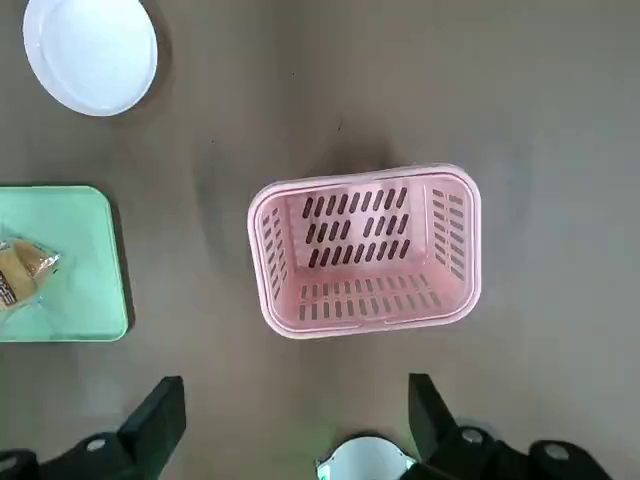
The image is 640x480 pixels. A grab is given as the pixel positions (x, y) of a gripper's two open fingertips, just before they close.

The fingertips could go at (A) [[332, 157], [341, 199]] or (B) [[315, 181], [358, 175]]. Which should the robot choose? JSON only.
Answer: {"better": "A", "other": "too_narrow"}

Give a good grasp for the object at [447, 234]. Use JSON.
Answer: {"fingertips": [[357, 162], [360, 190]]}

